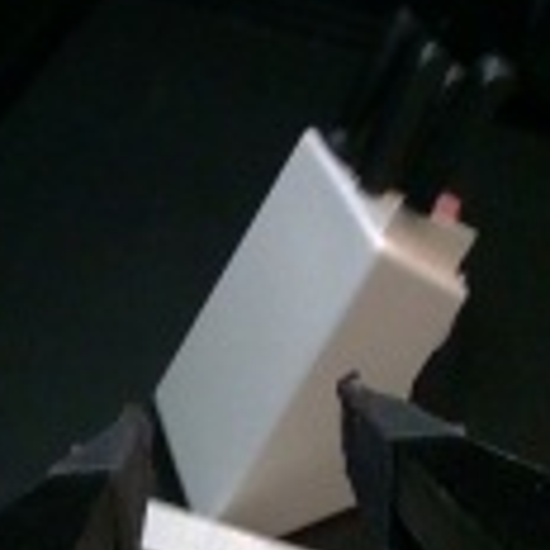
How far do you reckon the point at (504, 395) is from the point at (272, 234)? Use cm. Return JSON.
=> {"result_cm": 17.7}
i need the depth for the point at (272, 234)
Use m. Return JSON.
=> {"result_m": 0.339}
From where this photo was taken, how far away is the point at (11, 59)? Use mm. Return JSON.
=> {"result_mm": 565}
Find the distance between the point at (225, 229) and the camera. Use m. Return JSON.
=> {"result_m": 0.498}
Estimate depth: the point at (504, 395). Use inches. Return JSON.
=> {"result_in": 17.1}
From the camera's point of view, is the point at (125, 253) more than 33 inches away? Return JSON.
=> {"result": false}
